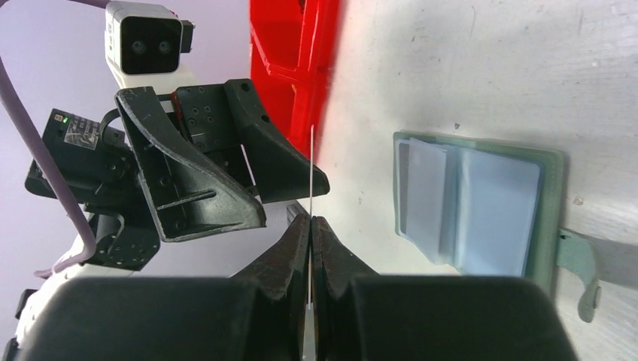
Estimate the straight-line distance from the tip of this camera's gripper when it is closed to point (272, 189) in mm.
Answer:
102

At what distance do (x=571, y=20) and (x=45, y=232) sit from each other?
0.89m

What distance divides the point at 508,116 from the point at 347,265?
6.59 inches

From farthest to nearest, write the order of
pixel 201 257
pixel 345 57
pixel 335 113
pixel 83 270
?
1. pixel 201 257
2. pixel 335 113
3. pixel 345 57
4. pixel 83 270

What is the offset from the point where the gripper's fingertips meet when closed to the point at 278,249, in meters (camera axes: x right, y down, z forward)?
(-0.008, 0.003, -0.051)

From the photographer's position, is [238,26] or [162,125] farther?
[238,26]

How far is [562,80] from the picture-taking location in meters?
0.16

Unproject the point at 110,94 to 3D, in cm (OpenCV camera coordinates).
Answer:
(-41.7, -17.3, 65.3)

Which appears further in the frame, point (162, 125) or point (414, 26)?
point (414, 26)

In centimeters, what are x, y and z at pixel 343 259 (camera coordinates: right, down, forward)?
(0.7, 2.2, 9.0)

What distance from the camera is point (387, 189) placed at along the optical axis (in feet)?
1.15

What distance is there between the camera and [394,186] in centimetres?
33.0

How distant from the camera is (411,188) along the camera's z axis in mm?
299

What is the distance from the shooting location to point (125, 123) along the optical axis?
0.663 feet

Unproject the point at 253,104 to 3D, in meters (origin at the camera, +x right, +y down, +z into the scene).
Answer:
(-0.049, -0.059, 0.255)

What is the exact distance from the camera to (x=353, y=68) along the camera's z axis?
38.0 cm

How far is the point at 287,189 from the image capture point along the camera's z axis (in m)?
0.23

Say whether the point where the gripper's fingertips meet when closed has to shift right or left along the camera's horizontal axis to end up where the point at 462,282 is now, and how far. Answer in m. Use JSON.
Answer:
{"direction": "right", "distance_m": 0.018}

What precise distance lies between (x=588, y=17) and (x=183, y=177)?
9.00 inches

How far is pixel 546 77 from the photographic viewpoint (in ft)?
0.56

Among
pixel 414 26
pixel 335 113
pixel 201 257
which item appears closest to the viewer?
pixel 414 26

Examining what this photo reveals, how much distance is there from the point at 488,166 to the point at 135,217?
0.974ft

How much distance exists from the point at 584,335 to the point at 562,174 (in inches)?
3.44

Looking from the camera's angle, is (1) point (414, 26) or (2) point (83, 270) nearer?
(1) point (414, 26)

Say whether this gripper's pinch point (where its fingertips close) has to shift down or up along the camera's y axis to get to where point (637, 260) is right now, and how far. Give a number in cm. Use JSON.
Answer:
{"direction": "down", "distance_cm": 1.8}

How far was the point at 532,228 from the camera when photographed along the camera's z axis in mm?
186

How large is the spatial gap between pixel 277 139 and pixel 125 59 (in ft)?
0.39
